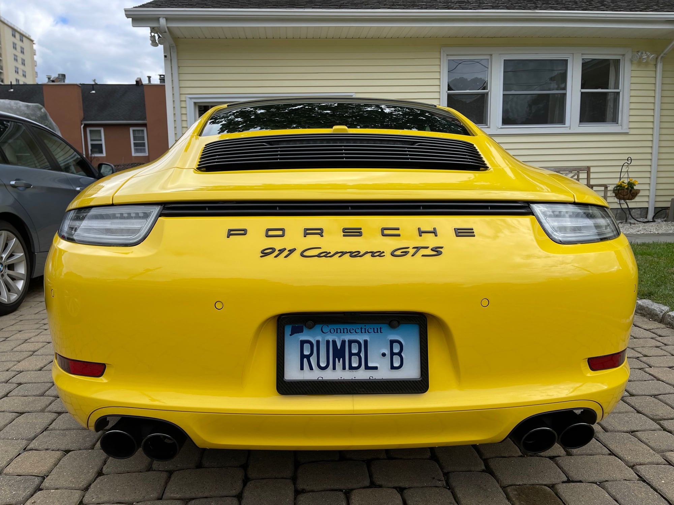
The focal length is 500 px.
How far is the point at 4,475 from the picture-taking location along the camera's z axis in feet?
6.11

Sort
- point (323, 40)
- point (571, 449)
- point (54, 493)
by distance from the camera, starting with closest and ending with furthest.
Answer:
point (54, 493), point (571, 449), point (323, 40)

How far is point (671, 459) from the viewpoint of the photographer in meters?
1.96

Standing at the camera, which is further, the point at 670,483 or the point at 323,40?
the point at 323,40

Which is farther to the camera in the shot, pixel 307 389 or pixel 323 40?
pixel 323 40

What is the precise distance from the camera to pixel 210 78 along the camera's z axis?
8930 mm

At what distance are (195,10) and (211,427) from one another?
814 cm

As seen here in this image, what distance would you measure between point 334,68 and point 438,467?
829 centimetres

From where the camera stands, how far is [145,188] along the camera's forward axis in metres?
1.61

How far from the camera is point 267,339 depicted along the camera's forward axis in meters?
1.45

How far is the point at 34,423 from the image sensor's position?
230cm

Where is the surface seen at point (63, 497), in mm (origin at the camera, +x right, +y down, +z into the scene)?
(-943, 846, 1727)

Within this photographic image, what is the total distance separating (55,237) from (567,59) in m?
10.1

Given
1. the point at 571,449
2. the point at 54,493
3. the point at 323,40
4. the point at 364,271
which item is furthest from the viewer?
the point at 323,40

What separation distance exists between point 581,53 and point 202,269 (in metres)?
10.2

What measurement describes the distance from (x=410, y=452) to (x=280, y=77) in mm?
8145

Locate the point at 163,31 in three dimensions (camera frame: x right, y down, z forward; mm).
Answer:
(-2833, -3608, 8156)

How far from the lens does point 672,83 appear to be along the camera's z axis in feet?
32.0

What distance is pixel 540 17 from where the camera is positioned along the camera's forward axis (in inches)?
339

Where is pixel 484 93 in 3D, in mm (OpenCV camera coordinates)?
(2771, -3006, 9422)

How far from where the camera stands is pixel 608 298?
59.4 inches

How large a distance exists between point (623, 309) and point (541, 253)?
1.09 feet

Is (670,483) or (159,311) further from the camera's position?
(670,483)
